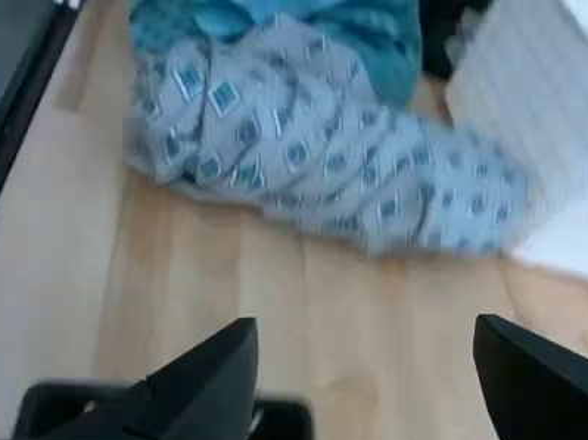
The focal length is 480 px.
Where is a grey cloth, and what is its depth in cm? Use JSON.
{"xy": [261, 127], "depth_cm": 28.1}
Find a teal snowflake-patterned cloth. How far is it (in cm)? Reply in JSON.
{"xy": [372, 24], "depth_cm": 42.0}
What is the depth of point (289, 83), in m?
0.304
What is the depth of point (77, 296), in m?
0.256
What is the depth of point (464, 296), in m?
0.387
